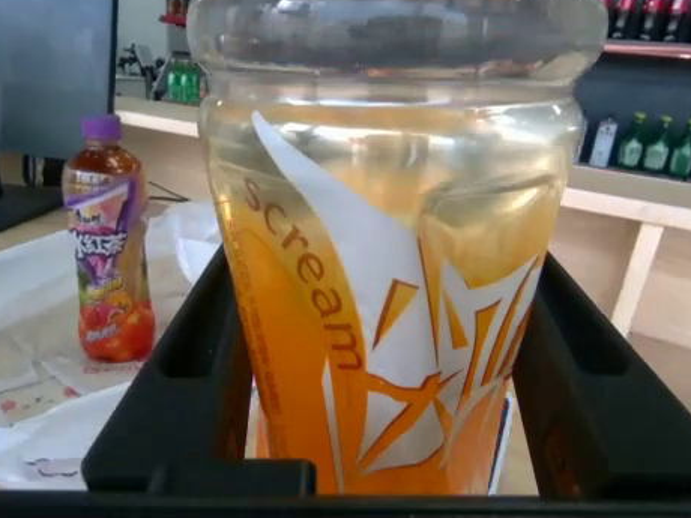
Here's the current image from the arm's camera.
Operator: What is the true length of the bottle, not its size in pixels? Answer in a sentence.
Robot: My estimate is 8.5 in.
